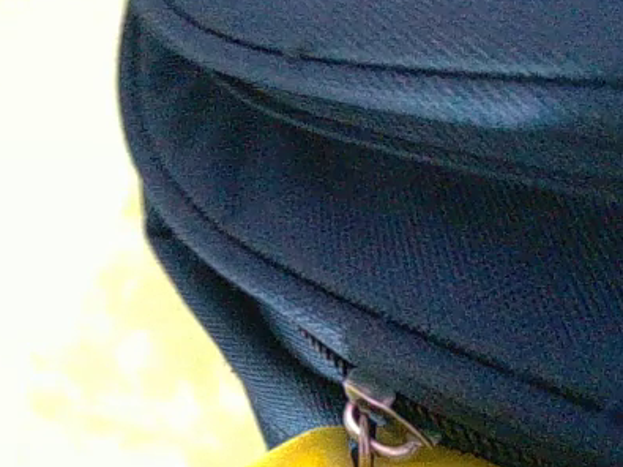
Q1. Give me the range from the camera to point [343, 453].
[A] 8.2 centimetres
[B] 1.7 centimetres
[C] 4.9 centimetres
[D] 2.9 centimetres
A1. A

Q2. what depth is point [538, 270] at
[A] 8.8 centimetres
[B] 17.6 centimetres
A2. A

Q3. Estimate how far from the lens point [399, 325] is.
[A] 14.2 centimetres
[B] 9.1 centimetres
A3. B

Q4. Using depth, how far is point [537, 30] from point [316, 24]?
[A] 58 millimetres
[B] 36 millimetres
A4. B

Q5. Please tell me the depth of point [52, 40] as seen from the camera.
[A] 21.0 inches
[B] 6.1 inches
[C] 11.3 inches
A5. C

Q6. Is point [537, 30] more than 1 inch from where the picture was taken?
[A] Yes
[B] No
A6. A

